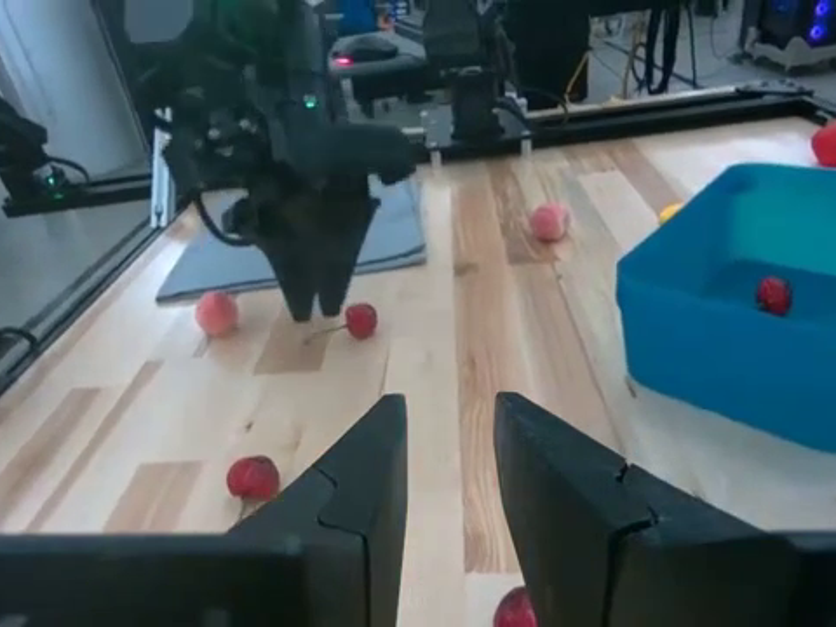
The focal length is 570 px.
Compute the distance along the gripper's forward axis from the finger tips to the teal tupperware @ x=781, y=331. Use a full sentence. Projected onto the approach axis, the distance from the fingertips to the teal tupperware @ x=781, y=331 comes to 0.120 meters.
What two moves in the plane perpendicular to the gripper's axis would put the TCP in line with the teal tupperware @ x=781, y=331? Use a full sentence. Aligning the claw with the teal tupperware @ x=781, y=331 in the gripper frame takes 0.149 meters right and 0.032 meters down.
